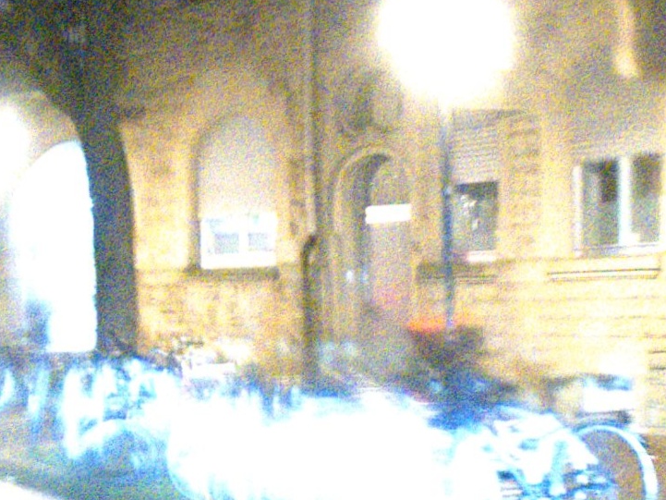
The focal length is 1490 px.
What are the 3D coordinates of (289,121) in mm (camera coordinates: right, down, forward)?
(-566, -1571, 19288)

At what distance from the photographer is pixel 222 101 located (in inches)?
804

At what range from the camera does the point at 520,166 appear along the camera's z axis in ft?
52.9

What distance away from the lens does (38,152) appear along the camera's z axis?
77.5 feet

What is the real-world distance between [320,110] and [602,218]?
4.45 meters

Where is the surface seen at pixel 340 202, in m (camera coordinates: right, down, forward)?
(0.08, -0.56, 18.61)

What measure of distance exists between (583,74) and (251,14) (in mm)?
5914

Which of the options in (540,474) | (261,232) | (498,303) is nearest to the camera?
(540,474)

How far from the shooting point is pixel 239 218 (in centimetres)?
2039

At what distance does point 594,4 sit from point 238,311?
22.9 feet

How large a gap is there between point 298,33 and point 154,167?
361 cm

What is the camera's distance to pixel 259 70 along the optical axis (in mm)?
19828

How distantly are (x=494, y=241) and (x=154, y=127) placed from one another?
6.38 metres

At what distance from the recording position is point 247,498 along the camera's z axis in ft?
31.7

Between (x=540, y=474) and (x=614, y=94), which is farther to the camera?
(x=614, y=94)

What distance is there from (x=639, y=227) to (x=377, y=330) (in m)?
4.44

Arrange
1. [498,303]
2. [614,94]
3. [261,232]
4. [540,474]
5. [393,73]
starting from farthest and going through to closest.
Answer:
1. [261,232]
2. [393,73]
3. [498,303]
4. [614,94]
5. [540,474]

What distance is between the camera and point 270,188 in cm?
1995

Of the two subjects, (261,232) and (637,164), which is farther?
(261,232)

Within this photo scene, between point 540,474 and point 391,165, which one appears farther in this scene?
point 391,165

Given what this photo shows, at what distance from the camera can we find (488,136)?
16.9 m

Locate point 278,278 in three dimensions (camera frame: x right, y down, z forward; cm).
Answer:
(-71, 35, 1933)

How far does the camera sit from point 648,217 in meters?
15.2
